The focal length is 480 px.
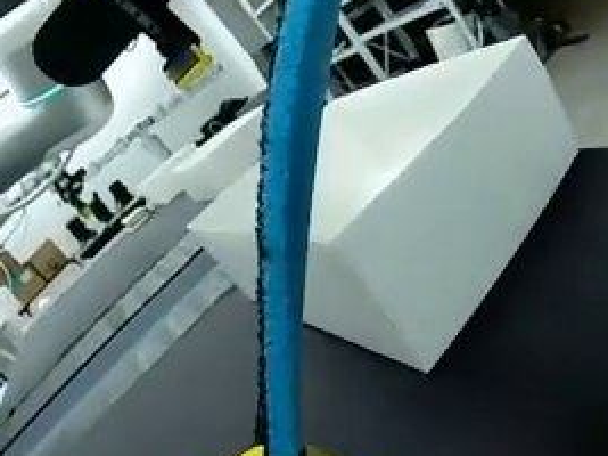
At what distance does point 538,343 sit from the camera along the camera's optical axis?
31.0 cm

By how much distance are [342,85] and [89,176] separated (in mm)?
2666

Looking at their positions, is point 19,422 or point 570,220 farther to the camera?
point 19,422

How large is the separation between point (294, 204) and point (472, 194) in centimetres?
32.1

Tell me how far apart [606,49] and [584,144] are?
1.22 meters

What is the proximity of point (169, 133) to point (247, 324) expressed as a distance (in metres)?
3.75

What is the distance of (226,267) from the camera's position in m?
0.63

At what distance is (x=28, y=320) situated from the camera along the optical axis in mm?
3835

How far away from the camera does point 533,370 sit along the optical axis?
0.29 metres

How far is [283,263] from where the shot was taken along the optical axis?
77 mm

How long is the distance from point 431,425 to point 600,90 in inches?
99.85

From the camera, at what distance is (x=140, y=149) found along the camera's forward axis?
385.9 cm

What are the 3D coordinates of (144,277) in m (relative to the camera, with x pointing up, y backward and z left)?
(-0.132, -1.276, 0.443)

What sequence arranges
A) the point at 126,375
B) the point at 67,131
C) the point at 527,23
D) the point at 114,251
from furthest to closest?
the point at 527,23 → the point at 114,251 → the point at 126,375 → the point at 67,131

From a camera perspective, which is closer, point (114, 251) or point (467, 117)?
point (467, 117)

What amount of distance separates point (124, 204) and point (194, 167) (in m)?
2.46

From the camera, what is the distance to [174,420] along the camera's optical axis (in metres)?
0.54

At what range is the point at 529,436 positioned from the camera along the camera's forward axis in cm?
25.4

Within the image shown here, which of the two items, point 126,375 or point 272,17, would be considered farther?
point 272,17

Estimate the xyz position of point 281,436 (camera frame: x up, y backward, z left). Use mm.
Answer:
(-39, -84, 4)

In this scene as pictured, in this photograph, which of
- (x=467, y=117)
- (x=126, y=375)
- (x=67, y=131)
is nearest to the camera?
(x=467, y=117)

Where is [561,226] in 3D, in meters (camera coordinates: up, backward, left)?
(0.005, -0.389, -0.232)

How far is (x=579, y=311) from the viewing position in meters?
0.30
